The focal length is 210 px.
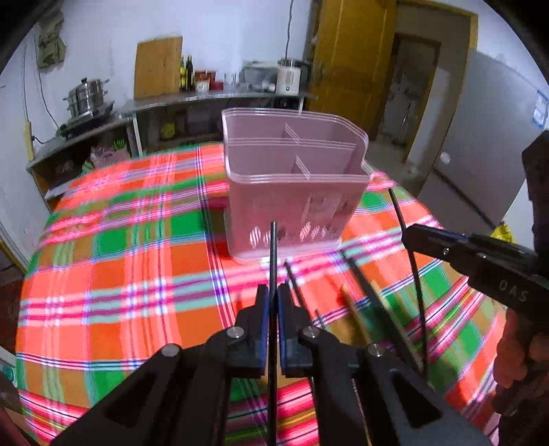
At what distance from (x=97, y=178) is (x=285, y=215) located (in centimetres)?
44.0

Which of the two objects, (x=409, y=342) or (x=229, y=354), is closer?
(x=229, y=354)

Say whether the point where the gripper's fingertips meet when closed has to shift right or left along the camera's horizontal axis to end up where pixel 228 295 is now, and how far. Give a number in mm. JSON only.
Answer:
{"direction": "left", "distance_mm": 44}

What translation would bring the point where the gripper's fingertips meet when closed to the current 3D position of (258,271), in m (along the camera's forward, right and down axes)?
(0.098, -0.014, 0.004)

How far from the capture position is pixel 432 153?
2.013 m

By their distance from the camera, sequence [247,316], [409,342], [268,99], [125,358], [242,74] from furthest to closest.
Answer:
[268,99]
[242,74]
[409,342]
[125,358]
[247,316]

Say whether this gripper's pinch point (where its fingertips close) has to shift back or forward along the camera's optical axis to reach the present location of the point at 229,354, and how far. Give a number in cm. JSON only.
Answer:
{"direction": "back", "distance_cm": 5.9}

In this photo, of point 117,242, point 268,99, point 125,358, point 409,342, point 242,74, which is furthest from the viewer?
point 268,99

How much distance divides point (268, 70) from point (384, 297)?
1.455 metres

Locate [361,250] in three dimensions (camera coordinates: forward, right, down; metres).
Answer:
(0.265, 0.120, 0.020)

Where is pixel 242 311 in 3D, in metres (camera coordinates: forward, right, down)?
(0.097, -0.014, 0.037)

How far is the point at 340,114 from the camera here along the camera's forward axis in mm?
1429

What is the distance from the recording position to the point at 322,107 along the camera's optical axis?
51.95 inches

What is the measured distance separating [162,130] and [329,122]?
134.4 centimetres

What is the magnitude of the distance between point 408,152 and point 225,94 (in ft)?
8.750

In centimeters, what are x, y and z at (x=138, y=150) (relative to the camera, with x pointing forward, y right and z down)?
(90.7, -71.9, -46.0)

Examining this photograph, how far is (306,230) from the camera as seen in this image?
0.229 m

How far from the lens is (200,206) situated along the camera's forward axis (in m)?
0.283

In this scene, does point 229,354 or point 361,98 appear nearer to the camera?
point 229,354

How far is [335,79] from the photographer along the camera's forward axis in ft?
3.849

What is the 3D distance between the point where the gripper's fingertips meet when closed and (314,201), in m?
0.101

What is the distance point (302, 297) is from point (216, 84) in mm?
1448

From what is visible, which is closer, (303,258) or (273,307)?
(273,307)

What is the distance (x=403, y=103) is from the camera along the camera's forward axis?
2.665 meters

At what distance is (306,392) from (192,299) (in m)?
0.140

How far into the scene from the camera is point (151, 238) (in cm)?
23.5

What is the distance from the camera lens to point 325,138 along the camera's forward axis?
0.239 m
